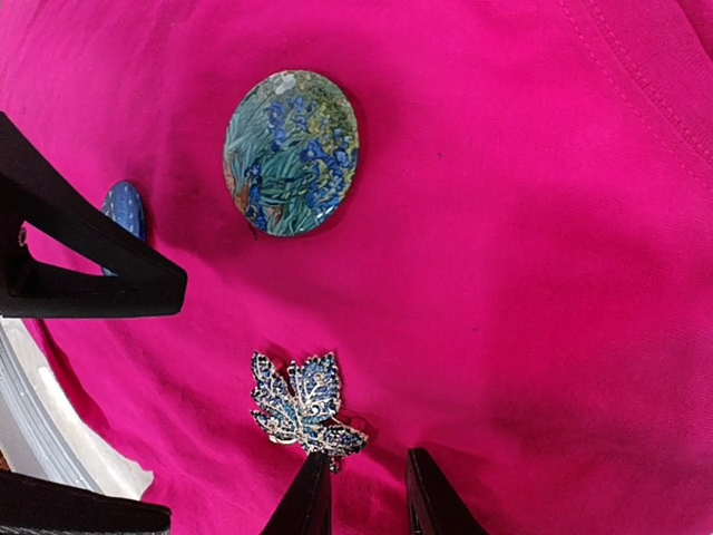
How much depth separates the surface at 234,469 from the surface at 49,327?
(A) 118 millimetres
(B) 39 millimetres
(C) 68 millimetres
(D) 23 millimetres
C
Please determine whether the surface at 199,304 is closer to the camera than the surface at 514,124.
(A) No
(B) Yes
A
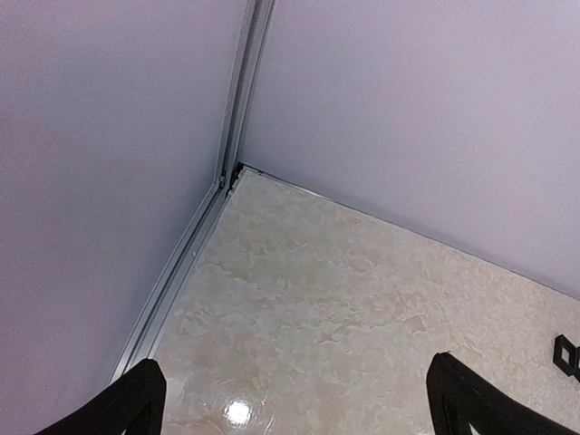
How much depth separates the surface at 33,219 from the surface at 78,178?
(A) 35 millimetres
(B) 75 millimetres
A
Please determine whether the surface at 507,95 is closer to the camera than the surface at 18,256.
(A) No
(B) Yes
A
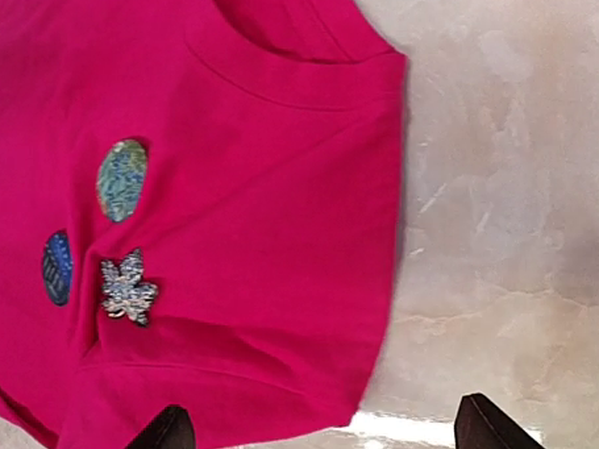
Please determine whether the surface at 440,428 is closer to the camera than the surface at 84,171.
(A) No
(B) Yes
B
